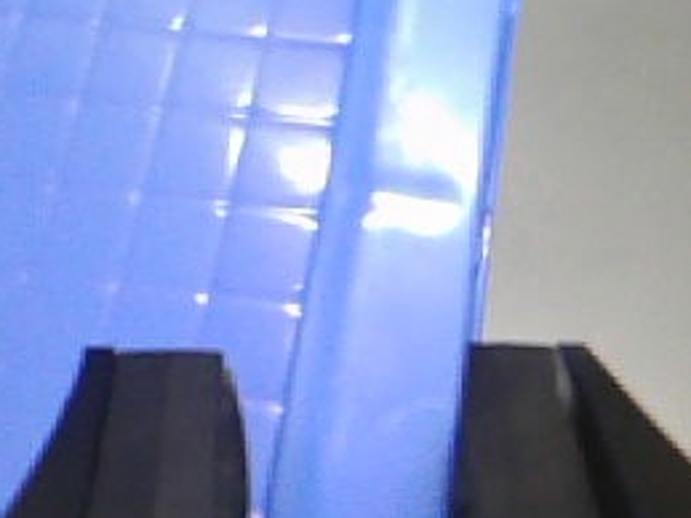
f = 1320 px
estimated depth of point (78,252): 28.6 cm.
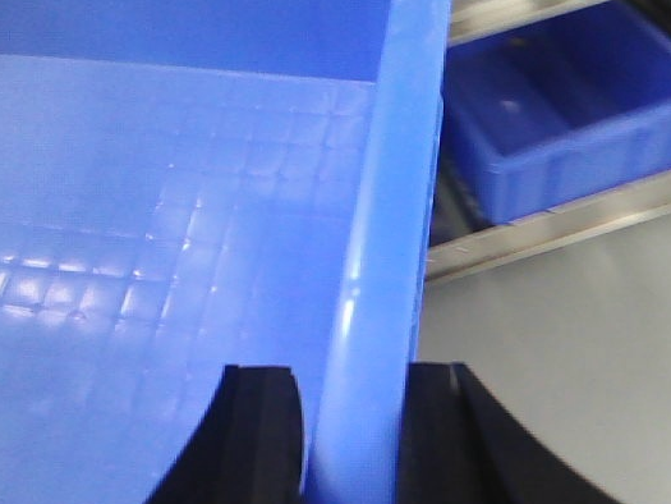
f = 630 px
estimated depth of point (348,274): 15.4 cm.
